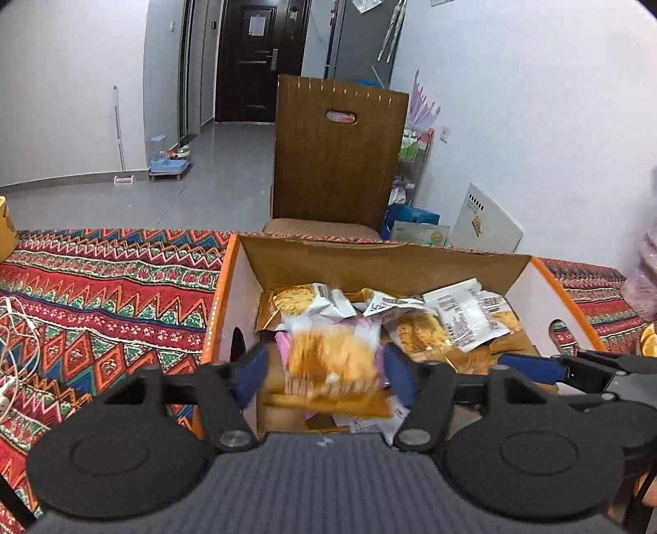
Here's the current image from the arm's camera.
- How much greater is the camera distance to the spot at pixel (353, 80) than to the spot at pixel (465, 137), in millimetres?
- roughly 984 mm
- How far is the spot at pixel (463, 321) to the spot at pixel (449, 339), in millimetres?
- roughly 28 mm
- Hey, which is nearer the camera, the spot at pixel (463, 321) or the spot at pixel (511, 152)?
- the spot at pixel (463, 321)
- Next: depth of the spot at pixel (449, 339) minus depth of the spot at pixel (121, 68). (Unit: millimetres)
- roughly -1269 mm
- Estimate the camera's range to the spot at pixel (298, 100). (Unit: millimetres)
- roughly 783 mm
